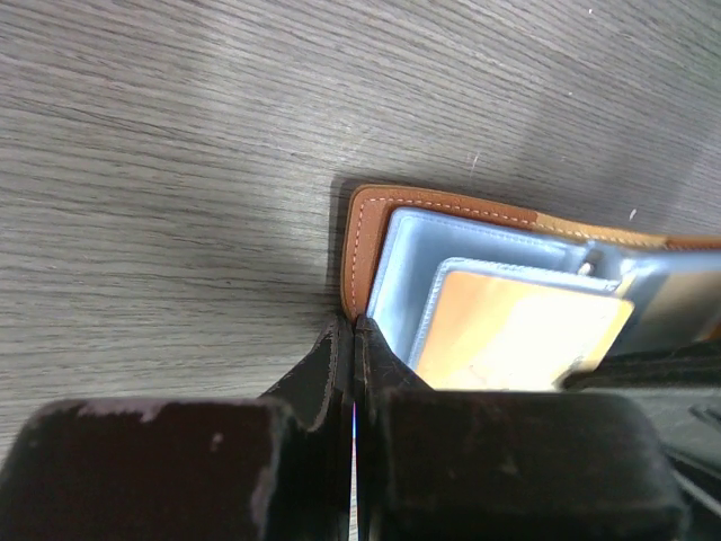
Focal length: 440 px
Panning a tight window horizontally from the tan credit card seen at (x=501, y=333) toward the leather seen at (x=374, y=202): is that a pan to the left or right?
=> Left.
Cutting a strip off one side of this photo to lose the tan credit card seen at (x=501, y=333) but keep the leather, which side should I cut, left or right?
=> Right.
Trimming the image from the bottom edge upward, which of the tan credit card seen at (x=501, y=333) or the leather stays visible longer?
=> The leather.
